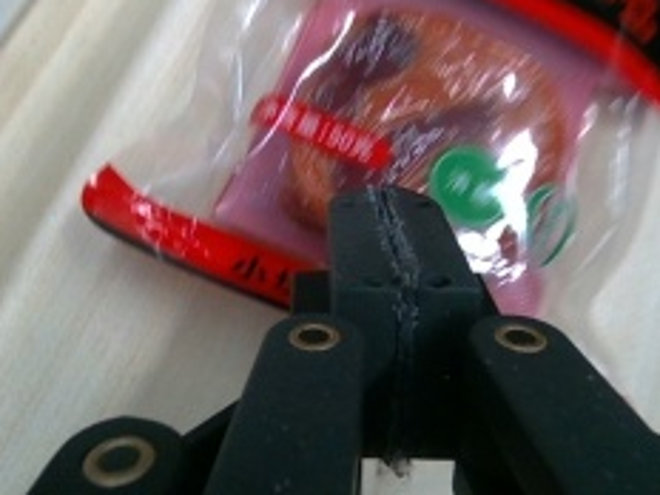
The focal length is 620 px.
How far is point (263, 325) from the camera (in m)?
0.134
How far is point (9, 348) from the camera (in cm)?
12.7
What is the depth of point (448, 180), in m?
0.125
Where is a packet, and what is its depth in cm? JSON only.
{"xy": [419, 86], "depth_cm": 12.9}
